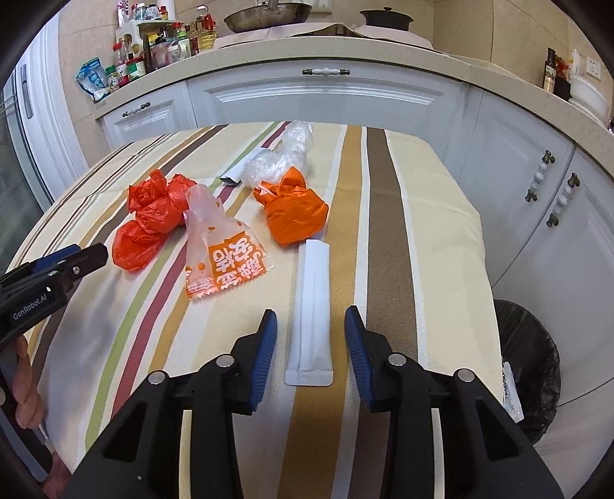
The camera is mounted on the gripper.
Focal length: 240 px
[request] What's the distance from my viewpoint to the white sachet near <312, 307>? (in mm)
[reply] Its depth is about 124mm.
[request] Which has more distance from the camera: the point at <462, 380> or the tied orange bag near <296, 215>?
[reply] the tied orange bag near <296, 215>
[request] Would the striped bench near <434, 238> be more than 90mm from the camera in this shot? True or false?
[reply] true
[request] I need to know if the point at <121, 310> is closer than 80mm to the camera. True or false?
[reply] false
